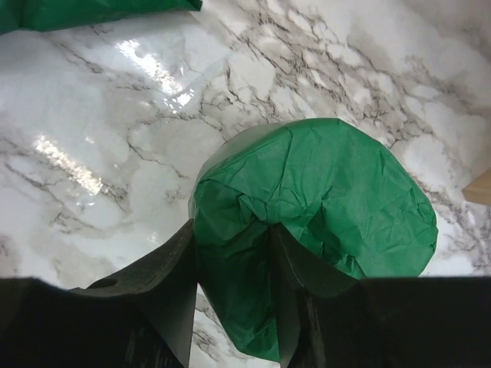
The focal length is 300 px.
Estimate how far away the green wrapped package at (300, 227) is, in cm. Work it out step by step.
Real size ≈ 10.3 cm
Edge pixels: (203, 287), (402, 166)
Apparent size = √((402 - 203)² + (287 - 166)²) = 233 px
Distance = focal length × real size / apparent size = 300 × 10.3 / 233 = 13.3 cm
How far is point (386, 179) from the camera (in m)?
0.14
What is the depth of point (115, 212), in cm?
23.8
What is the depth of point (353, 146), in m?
0.13
